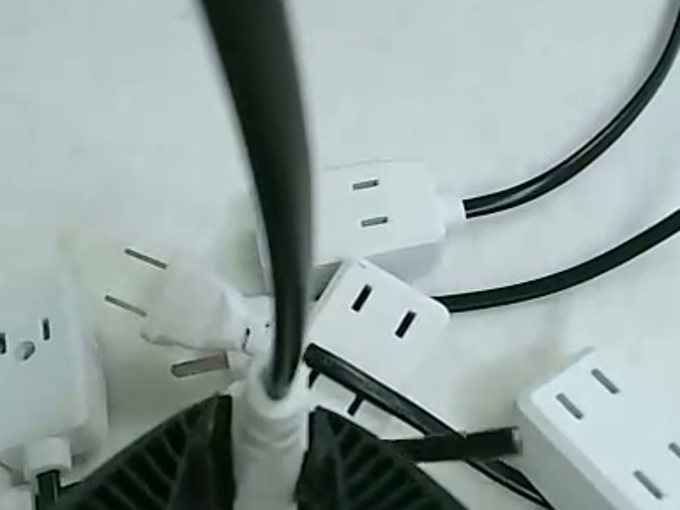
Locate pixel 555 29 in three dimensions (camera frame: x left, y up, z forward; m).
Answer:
(-0.066, 0.070, 0.261)

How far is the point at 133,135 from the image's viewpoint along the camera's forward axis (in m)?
0.262

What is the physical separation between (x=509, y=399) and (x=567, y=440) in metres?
0.032

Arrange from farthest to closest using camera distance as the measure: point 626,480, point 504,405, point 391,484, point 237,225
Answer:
point 237,225 > point 504,405 > point 626,480 > point 391,484

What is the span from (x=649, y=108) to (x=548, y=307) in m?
0.071

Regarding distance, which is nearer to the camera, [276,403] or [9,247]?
[276,403]

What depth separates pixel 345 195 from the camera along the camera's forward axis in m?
0.216

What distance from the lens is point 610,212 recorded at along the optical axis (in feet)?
0.749

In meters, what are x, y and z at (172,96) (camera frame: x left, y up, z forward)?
(0.056, 0.053, 0.268)

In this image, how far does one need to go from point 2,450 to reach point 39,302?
1.55 inches

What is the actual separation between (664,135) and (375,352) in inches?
4.34

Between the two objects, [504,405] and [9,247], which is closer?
[504,405]

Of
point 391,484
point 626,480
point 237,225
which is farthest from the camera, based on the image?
point 237,225

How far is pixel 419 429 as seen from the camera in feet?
0.629

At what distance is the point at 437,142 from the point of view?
24.6cm

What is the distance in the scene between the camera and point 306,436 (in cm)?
12.3

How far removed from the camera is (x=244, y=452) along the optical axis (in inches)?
4.80

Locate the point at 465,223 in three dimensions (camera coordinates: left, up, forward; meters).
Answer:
(-0.035, 0.009, 0.231)

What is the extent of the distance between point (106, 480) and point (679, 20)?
22.3cm

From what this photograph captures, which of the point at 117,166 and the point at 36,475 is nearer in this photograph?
the point at 36,475

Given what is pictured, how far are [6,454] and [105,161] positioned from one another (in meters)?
0.107

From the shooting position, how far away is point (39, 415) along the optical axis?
0.187m

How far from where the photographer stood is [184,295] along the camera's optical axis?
20.2 centimetres
